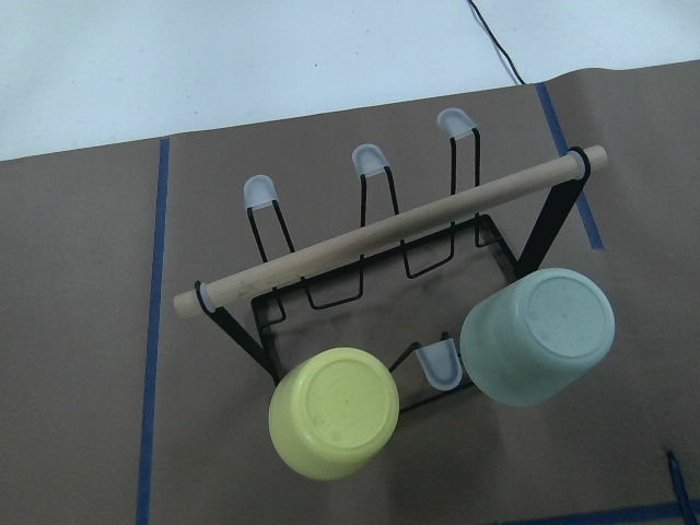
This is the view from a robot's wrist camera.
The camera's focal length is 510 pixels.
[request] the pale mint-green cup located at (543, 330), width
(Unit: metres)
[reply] 0.063 m
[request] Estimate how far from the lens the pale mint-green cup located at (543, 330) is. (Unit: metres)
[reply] 0.275 m
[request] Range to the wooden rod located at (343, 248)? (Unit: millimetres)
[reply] 278 mm
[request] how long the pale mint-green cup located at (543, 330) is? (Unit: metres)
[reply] 0.097 m
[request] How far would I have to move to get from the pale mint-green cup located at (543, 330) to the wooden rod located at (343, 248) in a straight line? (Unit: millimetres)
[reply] 116 mm
